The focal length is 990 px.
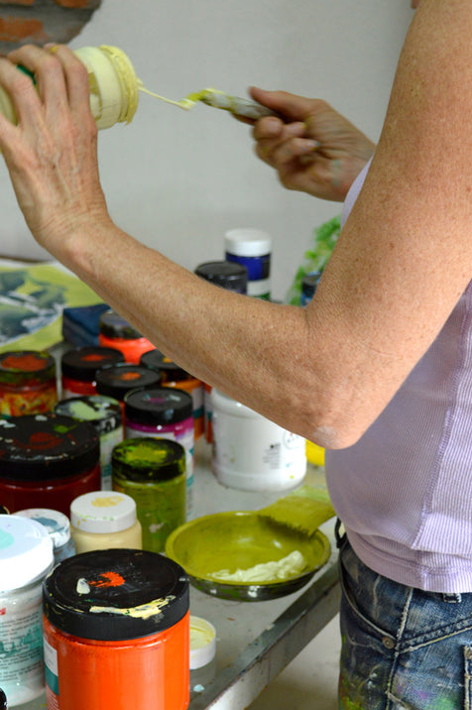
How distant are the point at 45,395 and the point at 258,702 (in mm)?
510

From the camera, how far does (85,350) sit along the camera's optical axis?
4.40 ft

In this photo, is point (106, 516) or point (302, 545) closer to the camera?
point (106, 516)

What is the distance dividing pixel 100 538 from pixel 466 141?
513mm

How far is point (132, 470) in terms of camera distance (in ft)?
3.34

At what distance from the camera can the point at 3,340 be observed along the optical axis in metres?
1.60

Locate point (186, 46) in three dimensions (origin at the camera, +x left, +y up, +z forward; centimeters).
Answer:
(9, 56, 184)

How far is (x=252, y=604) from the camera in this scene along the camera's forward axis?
98 cm

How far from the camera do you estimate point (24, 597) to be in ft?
2.47

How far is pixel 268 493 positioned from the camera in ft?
3.95

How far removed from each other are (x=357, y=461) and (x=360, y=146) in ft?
1.29

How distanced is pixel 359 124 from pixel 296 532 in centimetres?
90

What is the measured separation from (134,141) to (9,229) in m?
0.35

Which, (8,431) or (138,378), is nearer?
(8,431)

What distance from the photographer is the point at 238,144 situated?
1.86 m

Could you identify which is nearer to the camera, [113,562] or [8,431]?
[113,562]

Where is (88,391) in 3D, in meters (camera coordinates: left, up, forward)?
(0.19, -0.05, 1.27)

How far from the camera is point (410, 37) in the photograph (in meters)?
0.57

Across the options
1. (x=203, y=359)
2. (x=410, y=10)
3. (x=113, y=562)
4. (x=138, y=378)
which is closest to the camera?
(x=203, y=359)

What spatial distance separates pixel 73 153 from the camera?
0.75 m

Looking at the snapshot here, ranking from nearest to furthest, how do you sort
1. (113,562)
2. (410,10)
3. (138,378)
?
(113,562) < (138,378) < (410,10)

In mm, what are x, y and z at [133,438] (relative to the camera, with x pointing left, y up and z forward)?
(111, -91, 1072)

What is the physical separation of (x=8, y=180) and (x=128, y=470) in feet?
3.88
